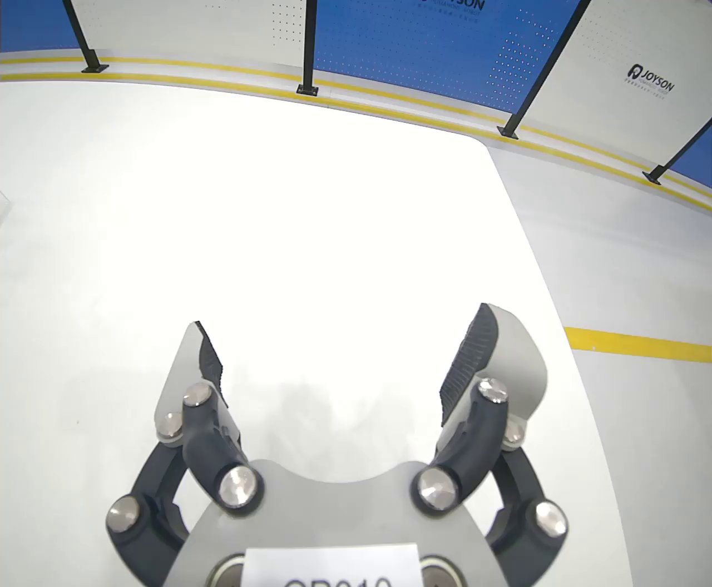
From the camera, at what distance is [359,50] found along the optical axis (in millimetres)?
1635

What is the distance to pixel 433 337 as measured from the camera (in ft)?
0.724

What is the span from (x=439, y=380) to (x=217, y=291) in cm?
19.0

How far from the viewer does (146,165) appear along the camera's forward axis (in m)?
0.298

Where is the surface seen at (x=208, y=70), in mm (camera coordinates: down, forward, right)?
(-1543, 1773, -964)

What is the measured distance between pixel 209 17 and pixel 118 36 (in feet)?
2.257

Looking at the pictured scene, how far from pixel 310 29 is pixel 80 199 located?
77.05 inches

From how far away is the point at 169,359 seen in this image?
0.188m

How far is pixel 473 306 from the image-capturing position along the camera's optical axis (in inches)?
9.51

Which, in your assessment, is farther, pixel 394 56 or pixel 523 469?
pixel 394 56

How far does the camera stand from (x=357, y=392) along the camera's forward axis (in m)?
0.190

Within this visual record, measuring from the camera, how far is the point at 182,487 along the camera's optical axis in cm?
15.0

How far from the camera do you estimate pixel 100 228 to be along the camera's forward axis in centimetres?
24.2

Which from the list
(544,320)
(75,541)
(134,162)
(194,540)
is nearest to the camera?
(194,540)

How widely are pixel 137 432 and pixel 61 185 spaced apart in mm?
287

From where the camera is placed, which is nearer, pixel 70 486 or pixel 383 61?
pixel 70 486

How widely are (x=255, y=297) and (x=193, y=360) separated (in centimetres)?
13.6

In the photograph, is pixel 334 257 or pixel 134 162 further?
pixel 134 162

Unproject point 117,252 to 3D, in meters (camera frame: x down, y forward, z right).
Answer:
(-0.033, 0.230, -0.202)

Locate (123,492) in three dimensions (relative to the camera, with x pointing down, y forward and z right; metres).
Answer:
(0.116, 0.144, -0.127)

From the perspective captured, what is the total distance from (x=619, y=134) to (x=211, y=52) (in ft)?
10.336

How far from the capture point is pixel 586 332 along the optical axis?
1.171 meters

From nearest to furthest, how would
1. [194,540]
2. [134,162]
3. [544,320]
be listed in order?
[194,540] < [544,320] < [134,162]
